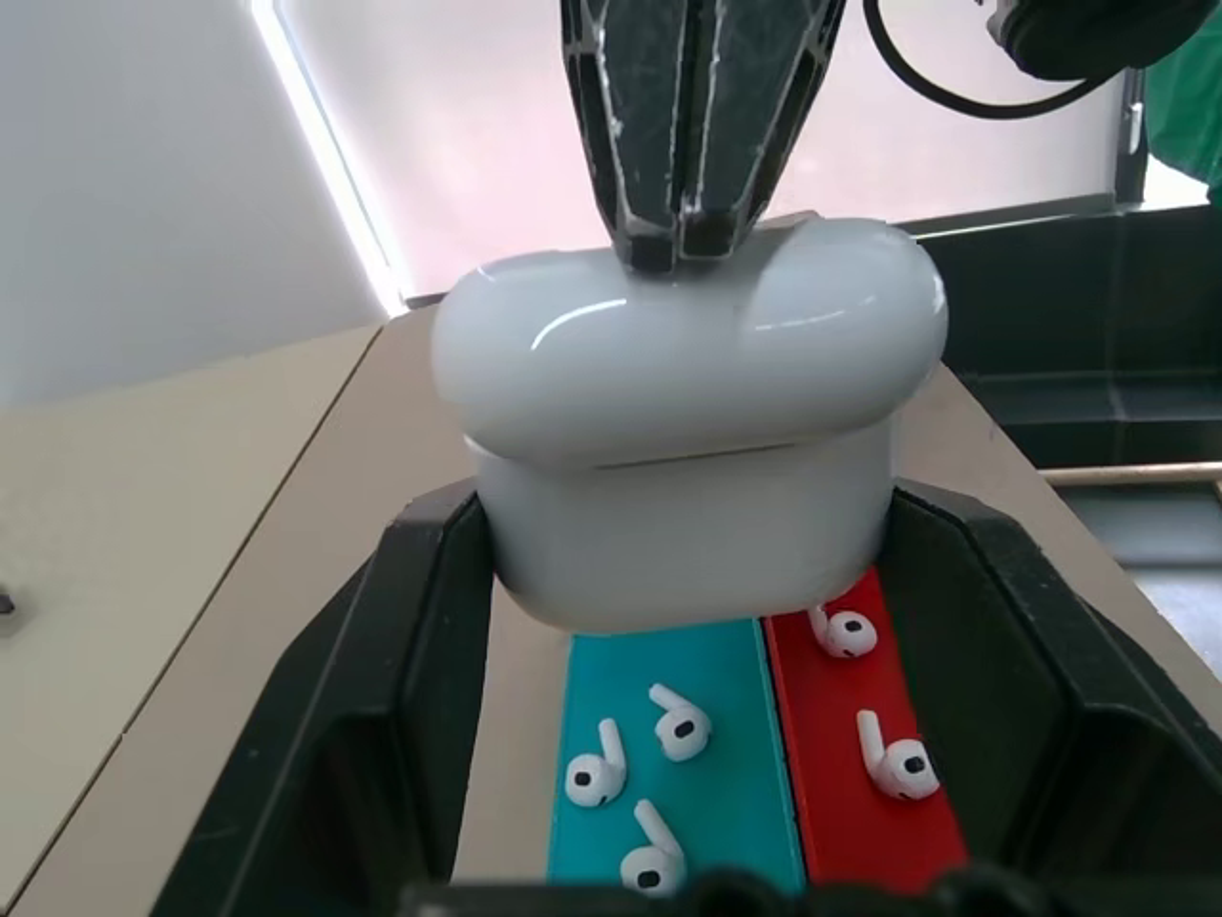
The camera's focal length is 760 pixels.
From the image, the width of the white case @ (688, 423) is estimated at forty-seven millimetres.
